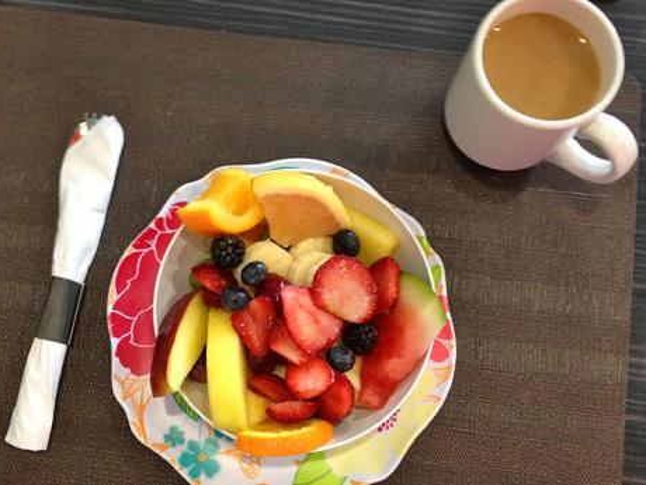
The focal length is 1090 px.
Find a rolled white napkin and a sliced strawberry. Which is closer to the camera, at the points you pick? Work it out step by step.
Rolled white napkin: at (66, 274), depth ≈ 66.7 cm
Sliced strawberry: at (344, 288), depth ≈ 59.1 cm
Comparison: 59.1 < 66.7
Closer: sliced strawberry
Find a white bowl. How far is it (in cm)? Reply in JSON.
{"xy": [198, 250], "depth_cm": 62.0}
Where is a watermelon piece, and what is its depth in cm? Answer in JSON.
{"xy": [400, 340], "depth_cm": 59.1}
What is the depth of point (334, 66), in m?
0.71
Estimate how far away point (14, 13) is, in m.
0.72
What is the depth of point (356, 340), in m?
0.60
